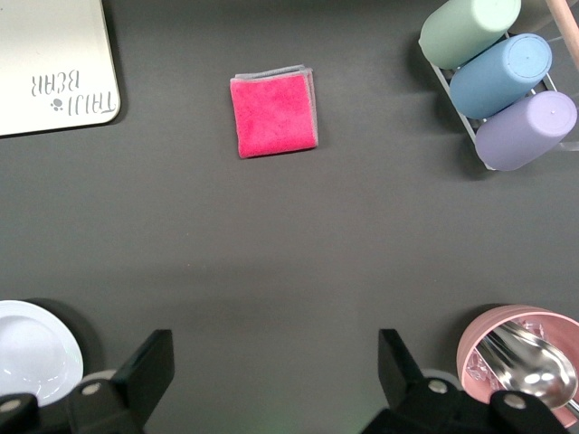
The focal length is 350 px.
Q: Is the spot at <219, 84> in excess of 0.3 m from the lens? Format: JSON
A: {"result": true}
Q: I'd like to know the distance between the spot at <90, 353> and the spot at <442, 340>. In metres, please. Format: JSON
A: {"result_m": 0.61}
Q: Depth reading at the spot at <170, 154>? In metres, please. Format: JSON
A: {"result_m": 0.55}
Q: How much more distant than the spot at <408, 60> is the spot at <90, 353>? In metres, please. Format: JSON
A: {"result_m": 0.11}
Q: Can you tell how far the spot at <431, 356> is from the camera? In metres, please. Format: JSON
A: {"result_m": 0.58}
